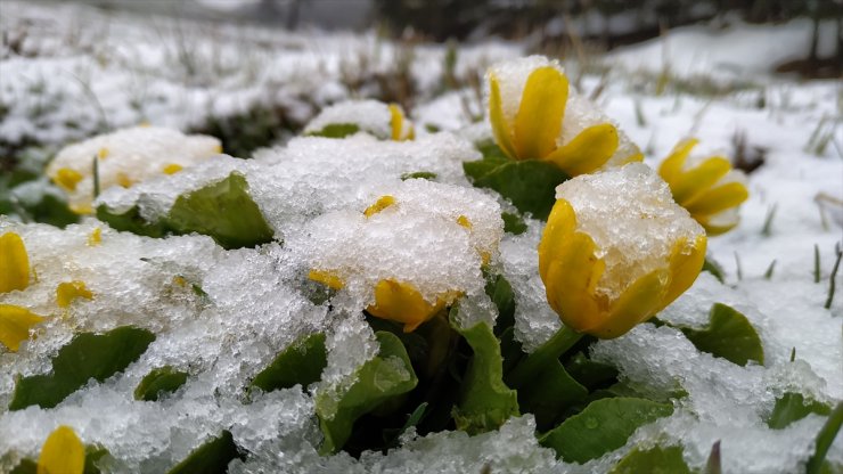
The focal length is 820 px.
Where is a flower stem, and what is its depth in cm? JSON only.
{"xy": [542, 357], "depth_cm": 12.1}
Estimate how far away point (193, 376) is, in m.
0.122
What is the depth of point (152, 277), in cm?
13.3
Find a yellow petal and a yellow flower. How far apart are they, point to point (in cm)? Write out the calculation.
Yellow petal: pixel (571, 269), depth ~ 11.0 cm
Yellow flower: pixel (616, 251), depth ~ 11.0 cm
Difference in the image plane ~ 0.7 cm
Depth difference = 11.0 - 11.0 = 0.0 cm
Distance = sqrt(difference in the image plane**2 + depth difference**2) = sqrt(0.7**2 + 0.0**2) = 0.7 cm
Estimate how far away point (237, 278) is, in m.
0.131
